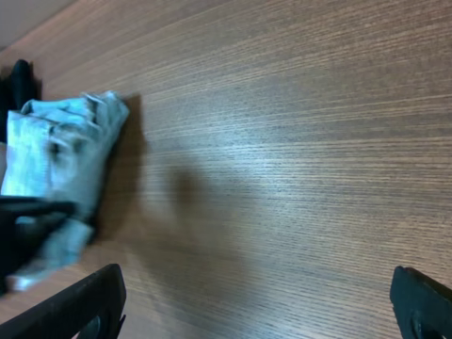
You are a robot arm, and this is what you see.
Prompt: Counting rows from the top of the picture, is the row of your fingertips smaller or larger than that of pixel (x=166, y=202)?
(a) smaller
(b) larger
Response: b

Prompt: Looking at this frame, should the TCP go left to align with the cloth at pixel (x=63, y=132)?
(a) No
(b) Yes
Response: b

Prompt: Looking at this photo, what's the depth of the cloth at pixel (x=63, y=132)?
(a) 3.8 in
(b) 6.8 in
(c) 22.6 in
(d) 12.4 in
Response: d

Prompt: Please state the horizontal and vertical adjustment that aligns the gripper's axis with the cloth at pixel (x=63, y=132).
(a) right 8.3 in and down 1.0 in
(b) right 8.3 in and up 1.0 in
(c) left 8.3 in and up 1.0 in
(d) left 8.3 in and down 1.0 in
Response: d

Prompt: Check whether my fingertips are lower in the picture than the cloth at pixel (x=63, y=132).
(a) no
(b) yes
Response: b

